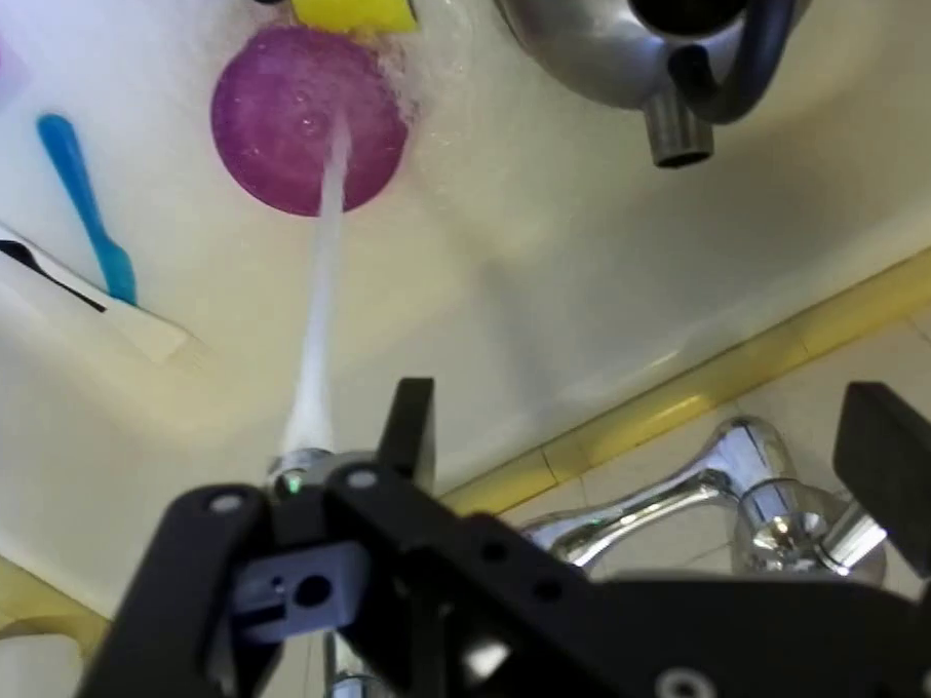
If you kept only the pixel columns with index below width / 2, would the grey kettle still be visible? no
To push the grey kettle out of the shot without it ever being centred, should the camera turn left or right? left
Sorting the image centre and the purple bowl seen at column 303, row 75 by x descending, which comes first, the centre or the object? the centre
